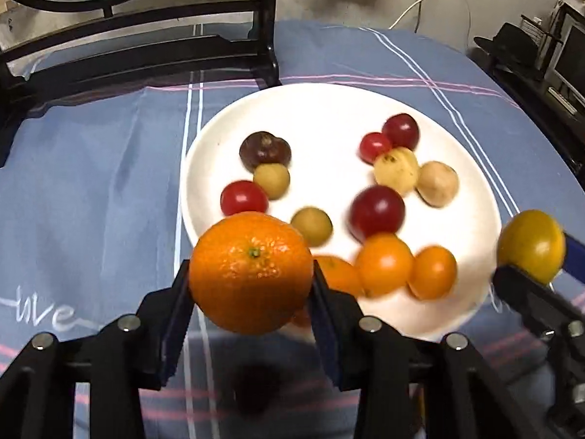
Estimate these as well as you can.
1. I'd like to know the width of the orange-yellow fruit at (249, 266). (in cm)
4.2
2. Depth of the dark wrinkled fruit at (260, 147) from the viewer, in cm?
23.3
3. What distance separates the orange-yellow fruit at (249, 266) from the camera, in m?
0.092
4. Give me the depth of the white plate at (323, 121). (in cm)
27.9
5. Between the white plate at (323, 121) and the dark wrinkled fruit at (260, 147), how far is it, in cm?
8.4
